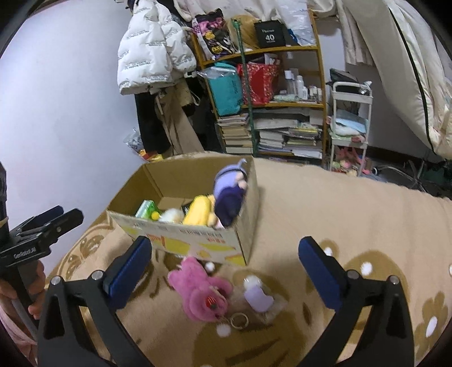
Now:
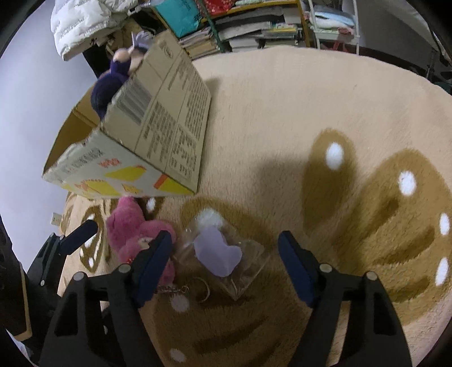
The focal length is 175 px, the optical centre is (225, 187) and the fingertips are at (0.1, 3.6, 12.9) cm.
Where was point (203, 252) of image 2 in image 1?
[251, 297]
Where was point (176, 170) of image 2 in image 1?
[245, 252]
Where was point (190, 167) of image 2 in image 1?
[247, 250]
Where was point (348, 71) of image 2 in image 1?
[349, 195]
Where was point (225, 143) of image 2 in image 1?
[267, 239]
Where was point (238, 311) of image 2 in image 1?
[264, 334]
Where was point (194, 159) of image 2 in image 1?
[249, 246]
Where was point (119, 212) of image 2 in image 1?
[194, 267]
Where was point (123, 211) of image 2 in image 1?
[196, 266]
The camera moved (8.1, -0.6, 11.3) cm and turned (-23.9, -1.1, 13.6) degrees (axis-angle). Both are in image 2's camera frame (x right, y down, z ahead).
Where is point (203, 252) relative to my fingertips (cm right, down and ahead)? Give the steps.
Same point in image 1: (251, 297)
Lens distortion: too large to triangulate
Estimated depth ≈ 13.2 cm
Right of the camera ≈ -1.8 cm
Down from the camera ≈ 5.2 cm
Offset = (right, down, depth) - fingertips = (-1.8, 5.2, 13.2) - (0.1, 3.6, 12.9) = (-1.9, 1.6, 0.3) cm
Would the fingertips close on that exact spot? maybe
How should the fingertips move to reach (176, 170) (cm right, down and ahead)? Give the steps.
Same point in image 1: (245, 252)
Lens distortion: small
Without the rotation = (245, 252) rotated by (23.9, 1.1, -13.6) degrees = (253, 170)
Disparity in x = 253 - 176 = 77 px
Pixels from centre = 253 - 225 = 28 px
Depth = (focal length · move right - pixels from centre · move ahead) / disparity = (175 · 8.1 - 28 · 11.3) / 77 = (1417.5 - 316.4) / 77 = 1101.1 / 77 = 14.3 cm
Right of the camera = (x - centre x) · depth / focal length = (176 - 225) · 14.3 / 175 = -4.0 cm
Down from the camera = (y - centre y) · depth / focal length = (170 - 187) · 14.3 / 175 = -1.4 cm
Offset = (right, down, depth) - fingertips = (-4.0, -1.4, 14.3) - (0.1, 3.6, 12.9) = (-4.1, -5.0, 1.4) cm
Would the fingertips close on that exact spot? no
